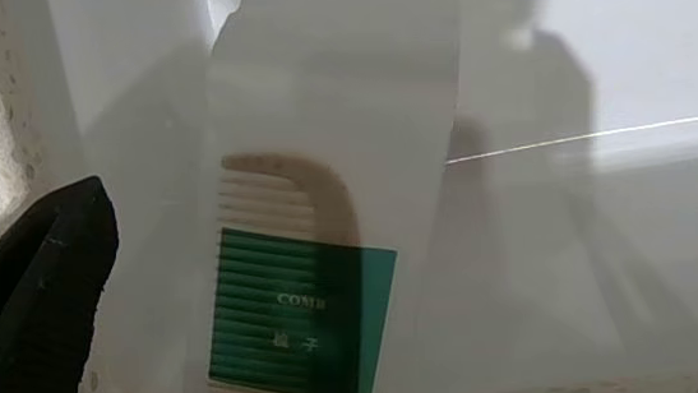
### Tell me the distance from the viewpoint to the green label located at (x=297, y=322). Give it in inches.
5.4 inches

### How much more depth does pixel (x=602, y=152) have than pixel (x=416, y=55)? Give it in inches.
4.8 inches

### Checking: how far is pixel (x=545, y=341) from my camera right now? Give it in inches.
6.8 inches

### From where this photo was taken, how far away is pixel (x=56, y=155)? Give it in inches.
5.8 inches

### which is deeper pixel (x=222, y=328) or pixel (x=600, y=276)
pixel (x=600, y=276)

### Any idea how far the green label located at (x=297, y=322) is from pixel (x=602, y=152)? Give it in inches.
6.0 inches

